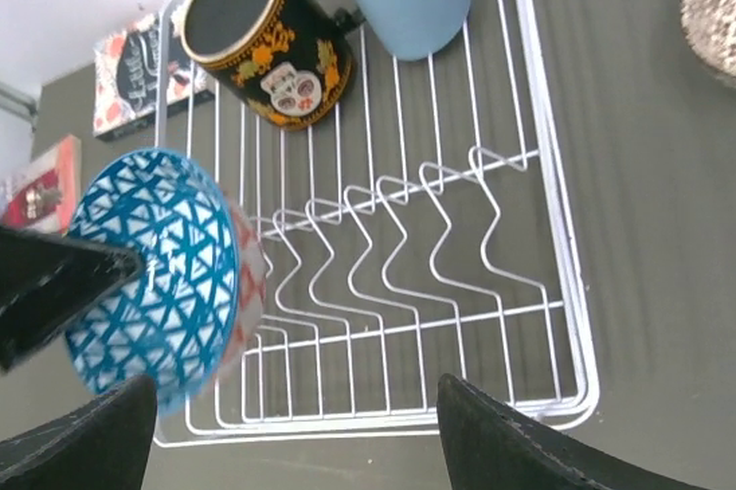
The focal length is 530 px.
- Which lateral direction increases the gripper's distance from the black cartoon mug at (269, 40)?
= right
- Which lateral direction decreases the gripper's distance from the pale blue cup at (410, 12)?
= right
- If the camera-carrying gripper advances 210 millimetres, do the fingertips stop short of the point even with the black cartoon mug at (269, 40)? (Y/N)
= Y
